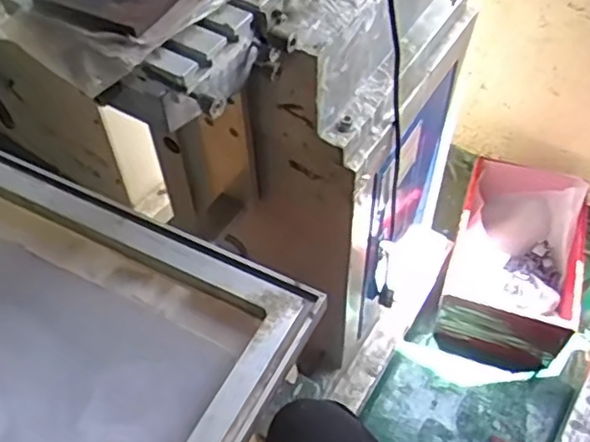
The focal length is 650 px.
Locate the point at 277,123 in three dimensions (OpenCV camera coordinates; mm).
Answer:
(-19, -108, 720)

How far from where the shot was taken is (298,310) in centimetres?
57.3

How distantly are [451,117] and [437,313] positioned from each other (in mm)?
462

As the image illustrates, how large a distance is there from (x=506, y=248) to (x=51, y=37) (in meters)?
1.08

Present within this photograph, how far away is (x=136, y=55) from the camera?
470 mm

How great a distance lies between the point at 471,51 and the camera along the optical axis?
4.310 feet

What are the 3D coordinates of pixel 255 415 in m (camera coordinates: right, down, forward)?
(-0.032, 0.157, 0.523)

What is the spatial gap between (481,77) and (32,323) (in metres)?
1.03

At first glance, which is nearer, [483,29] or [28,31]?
[28,31]

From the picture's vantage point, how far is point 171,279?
2.012 feet

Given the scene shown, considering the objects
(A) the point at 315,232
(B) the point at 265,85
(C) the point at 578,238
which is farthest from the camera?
(C) the point at 578,238

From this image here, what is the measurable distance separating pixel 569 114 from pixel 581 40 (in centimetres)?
18.0

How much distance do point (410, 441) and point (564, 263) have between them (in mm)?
487

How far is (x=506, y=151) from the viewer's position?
147.3cm

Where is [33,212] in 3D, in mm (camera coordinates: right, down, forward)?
(-270, -9, 675)

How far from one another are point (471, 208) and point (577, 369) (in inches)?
15.23

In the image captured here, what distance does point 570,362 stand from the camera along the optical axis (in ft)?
4.28

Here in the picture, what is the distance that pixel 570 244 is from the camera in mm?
1325

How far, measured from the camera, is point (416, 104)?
86.3cm

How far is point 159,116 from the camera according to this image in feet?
1.83

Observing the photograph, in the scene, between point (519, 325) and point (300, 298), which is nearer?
point (300, 298)

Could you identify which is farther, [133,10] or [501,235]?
[501,235]

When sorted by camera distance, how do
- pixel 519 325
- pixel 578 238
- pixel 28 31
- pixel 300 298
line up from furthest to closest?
pixel 578 238, pixel 519 325, pixel 300 298, pixel 28 31
